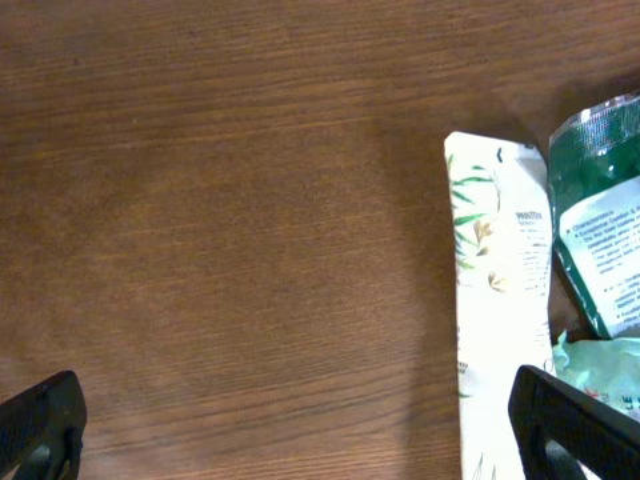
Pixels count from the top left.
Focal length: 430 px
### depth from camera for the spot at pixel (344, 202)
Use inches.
9.4 inches.

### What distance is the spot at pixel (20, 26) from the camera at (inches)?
9.4 inches.

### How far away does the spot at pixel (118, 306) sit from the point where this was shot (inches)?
9.2 inches.

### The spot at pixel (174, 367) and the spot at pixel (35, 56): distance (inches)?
7.6 inches.

